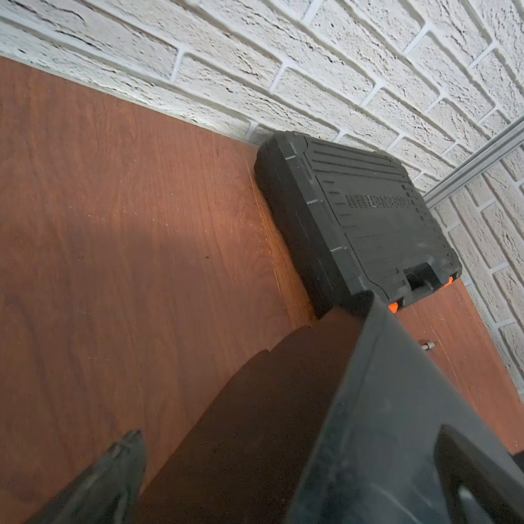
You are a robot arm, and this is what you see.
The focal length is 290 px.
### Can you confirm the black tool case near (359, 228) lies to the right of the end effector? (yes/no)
yes

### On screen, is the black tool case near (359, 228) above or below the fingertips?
above

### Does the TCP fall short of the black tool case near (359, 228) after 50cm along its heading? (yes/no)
no

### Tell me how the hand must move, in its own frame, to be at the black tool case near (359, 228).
right by 8.9cm / down by 4.4cm / forward by 31.7cm

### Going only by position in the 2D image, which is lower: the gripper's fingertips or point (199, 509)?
point (199, 509)

